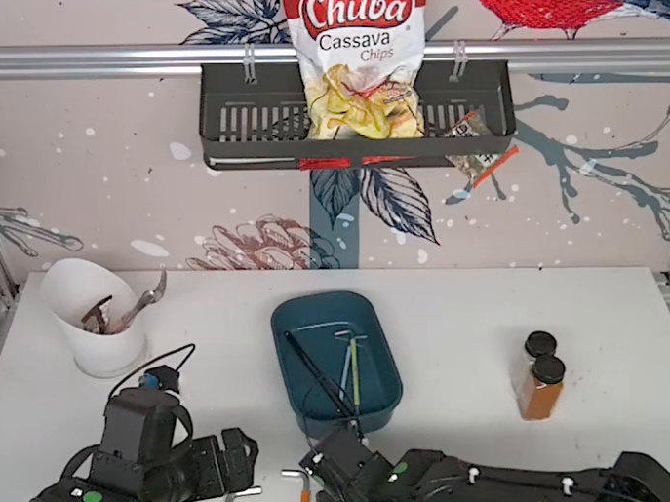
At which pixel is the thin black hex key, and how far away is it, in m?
(339, 405), 1.062 m
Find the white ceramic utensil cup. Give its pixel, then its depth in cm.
(95, 305), 104.9 cm
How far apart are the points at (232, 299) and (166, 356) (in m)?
0.619
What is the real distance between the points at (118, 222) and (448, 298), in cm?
57.5
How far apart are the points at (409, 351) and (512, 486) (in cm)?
55.0
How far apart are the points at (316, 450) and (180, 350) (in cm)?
18.9
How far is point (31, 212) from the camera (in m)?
1.185
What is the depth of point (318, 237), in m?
1.230
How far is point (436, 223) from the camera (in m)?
1.222
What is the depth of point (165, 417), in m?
0.650
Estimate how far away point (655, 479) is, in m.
0.530
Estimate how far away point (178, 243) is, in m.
1.232
